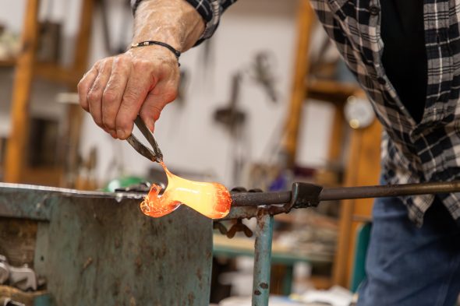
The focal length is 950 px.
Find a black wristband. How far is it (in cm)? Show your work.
Pixel: (158, 43)
Edge pixels: (132, 43), (180, 53)
Size in the image = √((180 - 132)² + (53 - 43)²) = 49 px
True size ≈ 7.2 cm
Distance from the camera = focal length · true size / size in the image = 950 · 7.2 / 49 = 139.6 cm
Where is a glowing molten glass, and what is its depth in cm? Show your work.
Pixel: (187, 196)
Edge pixels: (145, 197), (231, 198)
Size in the image = √((231 - 145)² + (198 - 197)²) = 86 px
True size ≈ 11.6 cm
Distance from the camera = focal length · true size / size in the image = 950 · 11.6 / 86 = 128.1 cm
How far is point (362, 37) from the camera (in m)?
1.518
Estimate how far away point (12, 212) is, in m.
1.431
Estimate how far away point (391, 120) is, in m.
1.601
